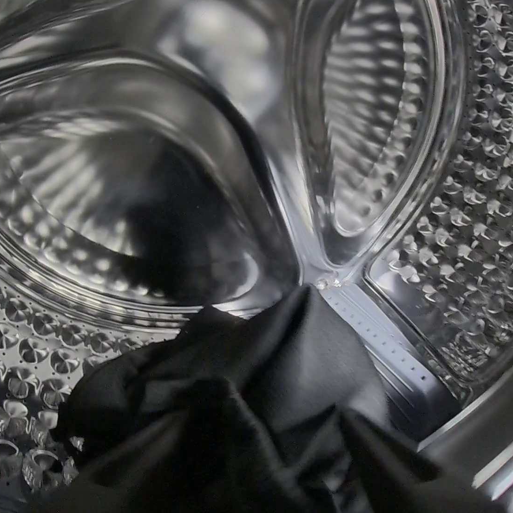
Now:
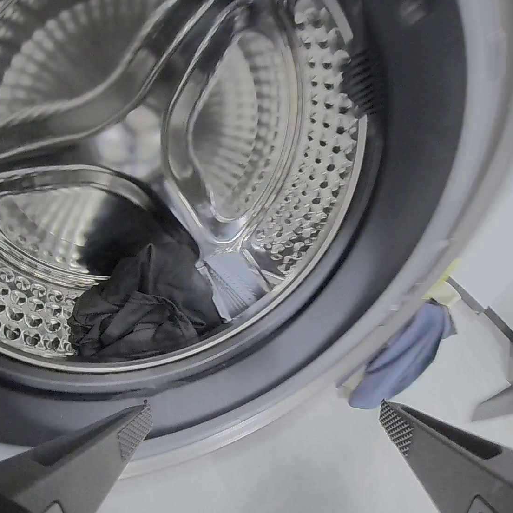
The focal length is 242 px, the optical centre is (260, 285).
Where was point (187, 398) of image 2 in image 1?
out of view
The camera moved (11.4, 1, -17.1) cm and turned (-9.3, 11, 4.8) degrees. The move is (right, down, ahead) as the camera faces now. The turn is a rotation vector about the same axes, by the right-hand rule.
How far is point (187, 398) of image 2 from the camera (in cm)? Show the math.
In image 1: out of view, so can't triangulate
Depth ≈ 20.1 cm
